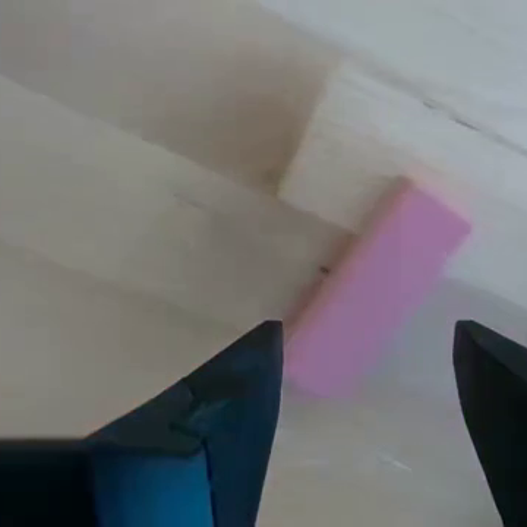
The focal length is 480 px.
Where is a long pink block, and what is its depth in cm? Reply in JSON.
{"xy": [374, 292], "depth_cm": 17.1}
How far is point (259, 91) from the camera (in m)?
0.145
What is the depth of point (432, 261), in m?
0.170
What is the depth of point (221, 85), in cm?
14.3
